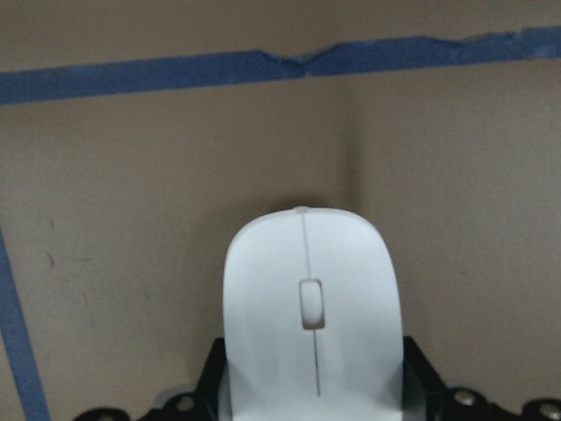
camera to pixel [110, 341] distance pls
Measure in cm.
15.7 cm
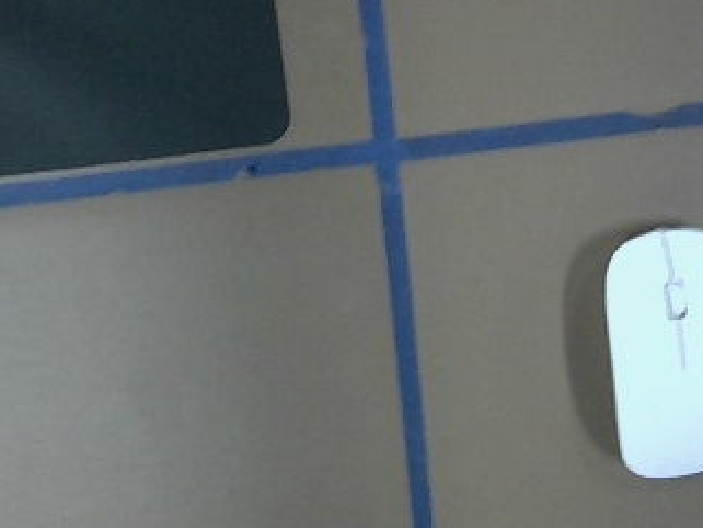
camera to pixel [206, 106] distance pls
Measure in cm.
41.9 cm
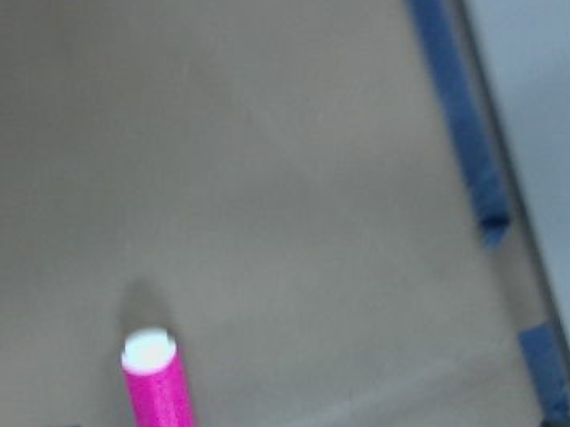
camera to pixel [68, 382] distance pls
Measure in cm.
20.6 cm
